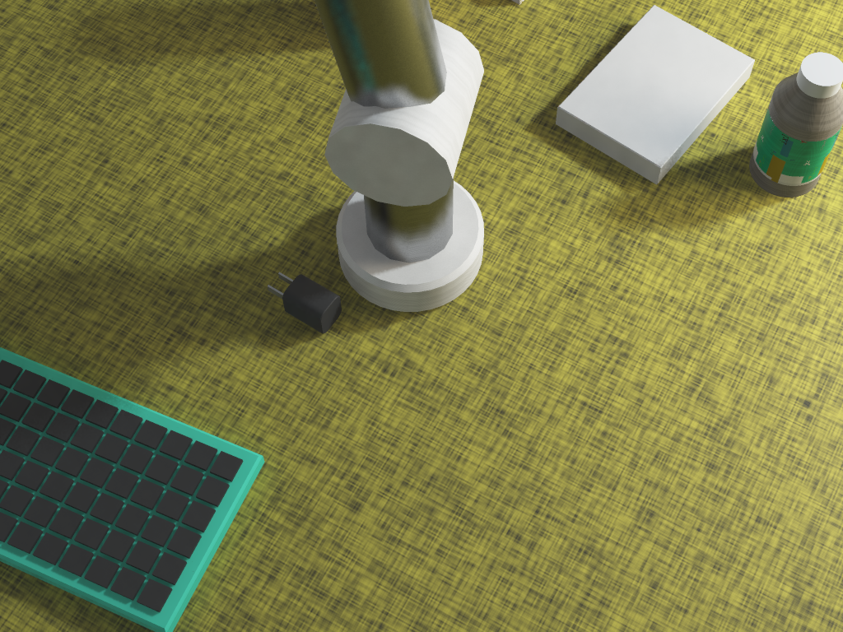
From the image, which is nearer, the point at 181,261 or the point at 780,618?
the point at 780,618

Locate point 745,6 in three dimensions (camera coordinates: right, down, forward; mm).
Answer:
(267, -255, 1063)

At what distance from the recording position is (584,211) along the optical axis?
0.963 meters

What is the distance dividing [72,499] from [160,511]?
0.194ft

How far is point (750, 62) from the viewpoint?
1005mm

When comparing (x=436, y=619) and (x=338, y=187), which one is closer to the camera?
(x=436, y=619)

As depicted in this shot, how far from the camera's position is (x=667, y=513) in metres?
0.844

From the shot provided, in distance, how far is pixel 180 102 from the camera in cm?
102.0

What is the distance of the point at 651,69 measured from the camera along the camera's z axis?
39.45 inches

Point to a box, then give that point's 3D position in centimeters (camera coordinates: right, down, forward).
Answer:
(654, 93), at (17.9, -17.1, 99.0)

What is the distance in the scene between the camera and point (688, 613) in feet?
2.659

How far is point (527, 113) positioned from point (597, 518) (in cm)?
33.7

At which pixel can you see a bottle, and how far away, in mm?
(799,127), 899 mm

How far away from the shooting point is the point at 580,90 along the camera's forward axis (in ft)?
3.257

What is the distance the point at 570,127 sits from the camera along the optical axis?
0.994 meters

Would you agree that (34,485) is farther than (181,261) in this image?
No

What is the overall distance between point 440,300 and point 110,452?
0.814ft

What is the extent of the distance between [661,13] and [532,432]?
14.80 inches

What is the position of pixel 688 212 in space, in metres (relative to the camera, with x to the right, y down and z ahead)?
(0.199, -0.077, 0.962)
